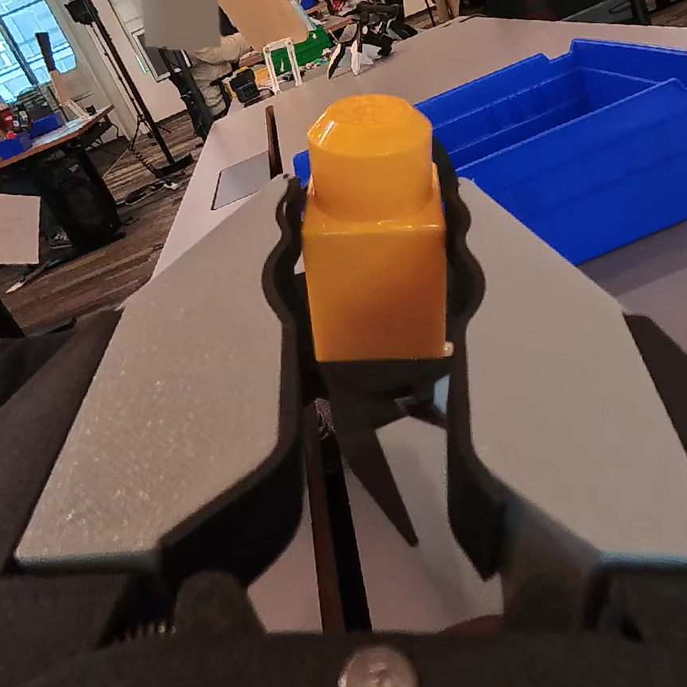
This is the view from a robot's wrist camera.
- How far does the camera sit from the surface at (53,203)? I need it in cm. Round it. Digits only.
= 413
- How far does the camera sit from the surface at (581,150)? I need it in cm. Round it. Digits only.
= 37
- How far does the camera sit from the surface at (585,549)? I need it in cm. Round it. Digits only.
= 7
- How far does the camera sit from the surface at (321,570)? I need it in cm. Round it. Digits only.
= 31
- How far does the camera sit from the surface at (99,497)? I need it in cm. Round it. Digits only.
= 7
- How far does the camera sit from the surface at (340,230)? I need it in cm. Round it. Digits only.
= 13
